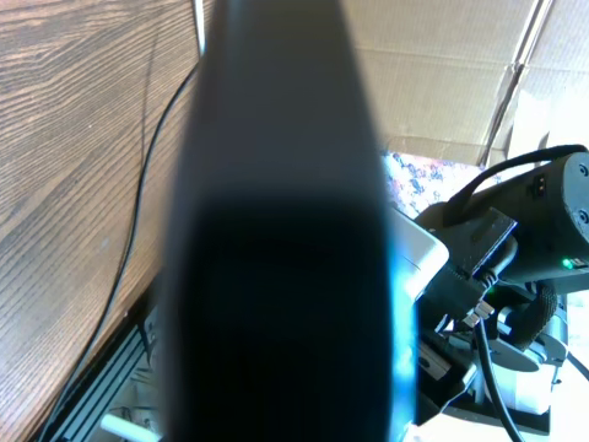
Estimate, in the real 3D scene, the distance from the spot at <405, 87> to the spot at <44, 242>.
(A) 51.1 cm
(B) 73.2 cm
B

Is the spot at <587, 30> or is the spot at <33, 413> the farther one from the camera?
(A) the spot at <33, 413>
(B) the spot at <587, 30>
B

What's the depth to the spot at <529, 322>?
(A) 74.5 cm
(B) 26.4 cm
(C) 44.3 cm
B

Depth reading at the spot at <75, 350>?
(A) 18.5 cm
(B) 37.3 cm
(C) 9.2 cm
B

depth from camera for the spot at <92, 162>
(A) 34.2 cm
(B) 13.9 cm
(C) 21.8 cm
A

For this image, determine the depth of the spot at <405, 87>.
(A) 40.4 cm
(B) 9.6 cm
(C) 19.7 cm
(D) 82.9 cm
D

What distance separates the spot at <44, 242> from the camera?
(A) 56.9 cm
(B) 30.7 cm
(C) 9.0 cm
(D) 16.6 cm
B

